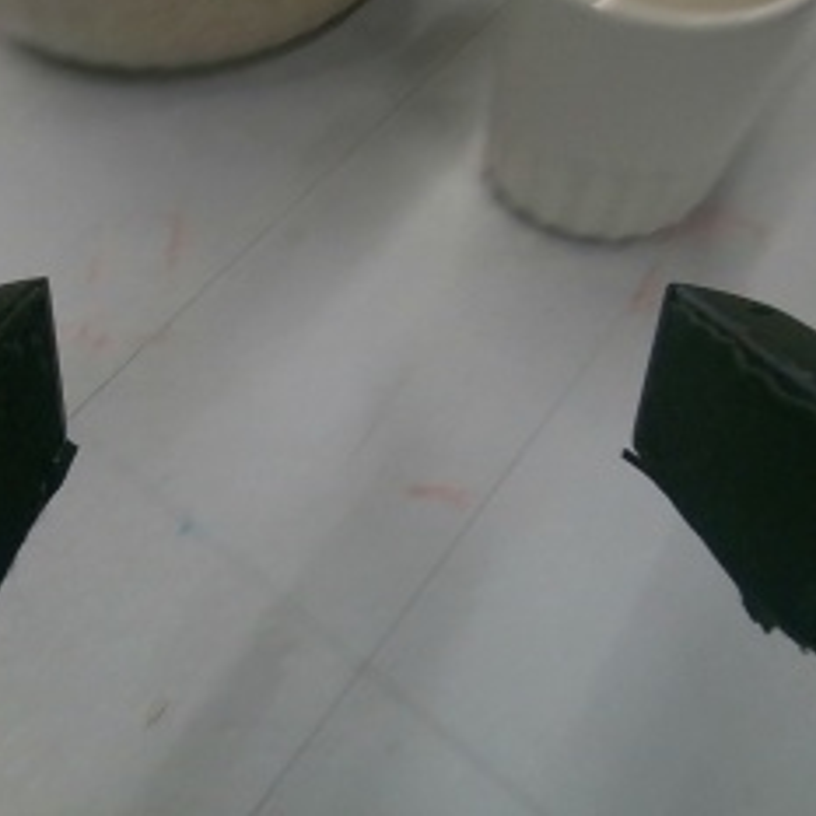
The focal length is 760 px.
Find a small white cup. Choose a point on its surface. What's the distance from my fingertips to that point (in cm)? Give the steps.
Where the fingertips would meet: pixel (335, 363), depth ~ 10.8 cm
Small white cup: pixel (642, 61), depth ~ 15.4 cm
Forward = object depth - fingertip depth = 15.4 - 10.8 = 4.6 cm
Right of the fingertips ~ 6.5 cm
Down from the fingertips ~ -6.4 cm
Straight-line distance = sqrt(forward**2 + right**2 + down**2) = sqrt(4.6**2 + 6.5**2 + (-6.4)**2) = 10.2 cm
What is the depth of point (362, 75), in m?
0.243
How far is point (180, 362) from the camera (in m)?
0.196
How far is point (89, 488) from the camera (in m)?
0.180
